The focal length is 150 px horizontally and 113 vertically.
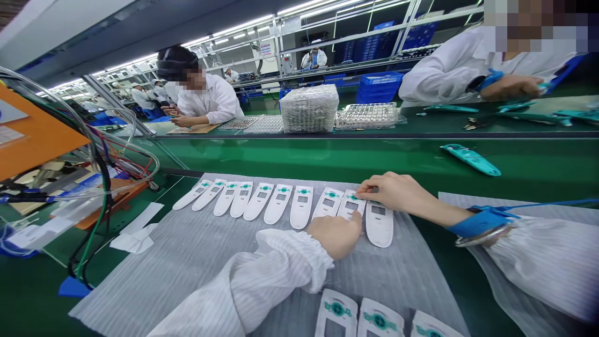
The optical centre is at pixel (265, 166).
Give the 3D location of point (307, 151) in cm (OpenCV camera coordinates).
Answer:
(21.5, -10.2, 75.2)

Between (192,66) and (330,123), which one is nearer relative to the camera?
(330,123)

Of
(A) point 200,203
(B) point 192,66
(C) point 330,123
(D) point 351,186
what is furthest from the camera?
(B) point 192,66

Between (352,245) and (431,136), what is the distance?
0.563 metres

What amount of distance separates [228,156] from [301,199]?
1203 mm

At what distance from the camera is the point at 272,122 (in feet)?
2.653

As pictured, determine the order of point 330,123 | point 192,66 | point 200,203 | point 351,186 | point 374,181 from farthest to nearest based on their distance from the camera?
1. point 192,66
2. point 330,123
3. point 200,203
4. point 351,186
5. point 374,181

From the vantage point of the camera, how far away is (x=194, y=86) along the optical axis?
0.893 meters

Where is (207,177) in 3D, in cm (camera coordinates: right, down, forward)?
(-19.6, 4.5, 49.0)

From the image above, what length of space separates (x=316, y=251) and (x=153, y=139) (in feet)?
4.368

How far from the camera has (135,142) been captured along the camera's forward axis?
1.269 metres

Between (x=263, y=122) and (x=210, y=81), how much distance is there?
0.507 meters

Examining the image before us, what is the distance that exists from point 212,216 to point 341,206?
30.7 centimetres

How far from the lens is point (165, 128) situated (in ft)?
4.928

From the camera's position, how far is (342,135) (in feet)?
2.035

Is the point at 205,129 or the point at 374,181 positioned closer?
the point at 374,181

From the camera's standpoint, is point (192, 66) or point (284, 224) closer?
point (284, 224)

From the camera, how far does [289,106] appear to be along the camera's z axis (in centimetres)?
58.3

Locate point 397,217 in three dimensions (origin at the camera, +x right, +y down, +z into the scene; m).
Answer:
(0.258, 0.130, 0.284)

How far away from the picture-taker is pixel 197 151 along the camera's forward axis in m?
1.169

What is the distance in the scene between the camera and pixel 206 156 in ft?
4.140

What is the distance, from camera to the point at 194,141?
110.0 cm

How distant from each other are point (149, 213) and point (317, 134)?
0.725m
